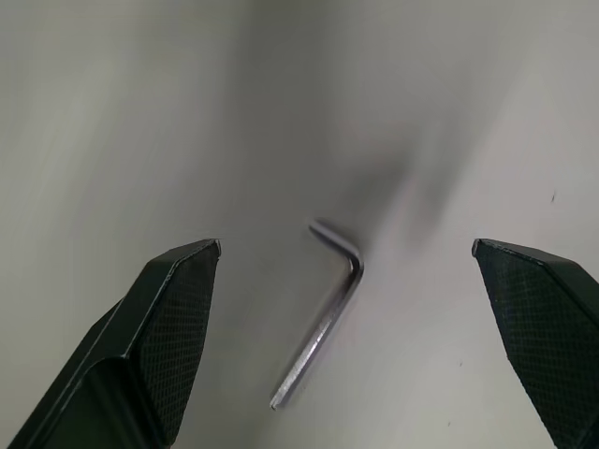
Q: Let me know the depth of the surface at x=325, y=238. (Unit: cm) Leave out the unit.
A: 15.9
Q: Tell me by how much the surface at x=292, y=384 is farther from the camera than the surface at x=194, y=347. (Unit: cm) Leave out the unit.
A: 7.8
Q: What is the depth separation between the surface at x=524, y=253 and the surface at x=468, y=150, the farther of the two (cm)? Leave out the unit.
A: 7.5
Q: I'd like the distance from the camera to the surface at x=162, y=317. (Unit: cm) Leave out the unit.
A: 6.5
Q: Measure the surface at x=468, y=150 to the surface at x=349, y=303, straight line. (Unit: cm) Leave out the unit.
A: 8.2
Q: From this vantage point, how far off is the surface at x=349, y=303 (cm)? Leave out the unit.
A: 15.8
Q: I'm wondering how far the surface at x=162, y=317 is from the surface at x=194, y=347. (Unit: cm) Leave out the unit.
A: 1.7
